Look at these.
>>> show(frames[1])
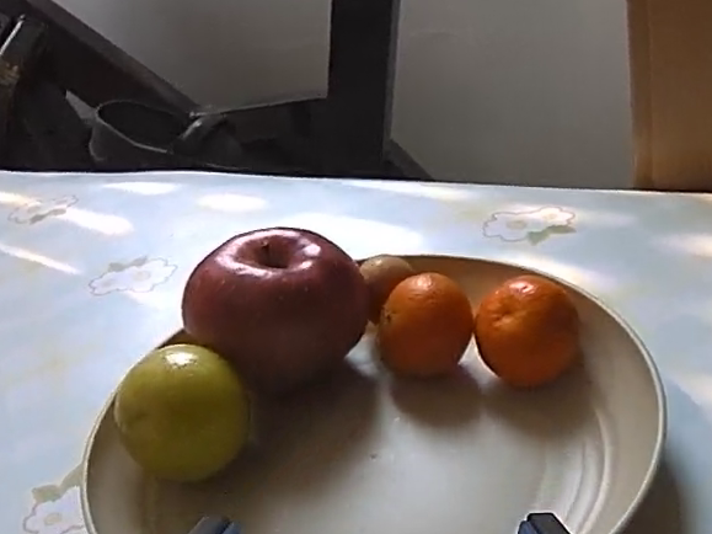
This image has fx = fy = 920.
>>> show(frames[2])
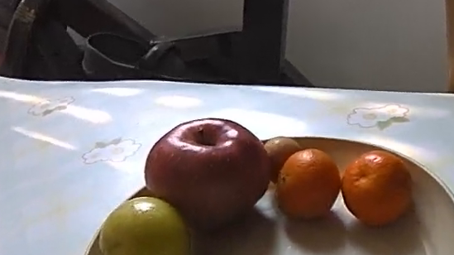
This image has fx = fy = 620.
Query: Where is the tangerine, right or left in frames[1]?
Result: right
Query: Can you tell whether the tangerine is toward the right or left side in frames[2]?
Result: right
